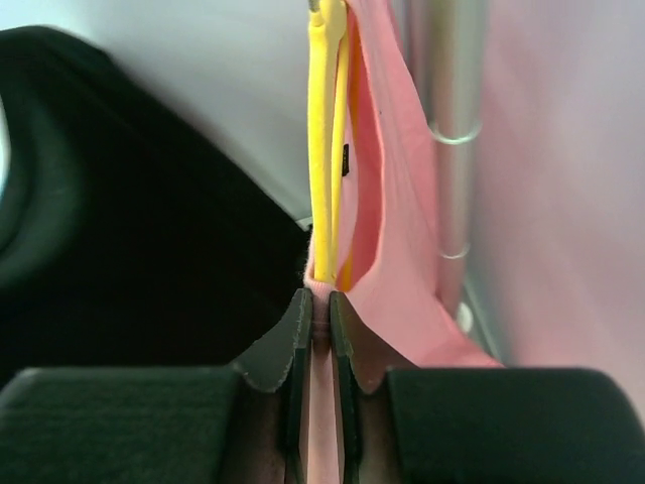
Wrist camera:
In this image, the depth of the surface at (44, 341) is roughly 8.0 in.
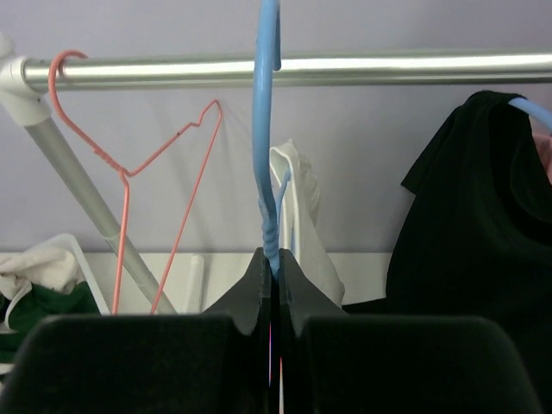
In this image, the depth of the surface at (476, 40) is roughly 15.2 in.
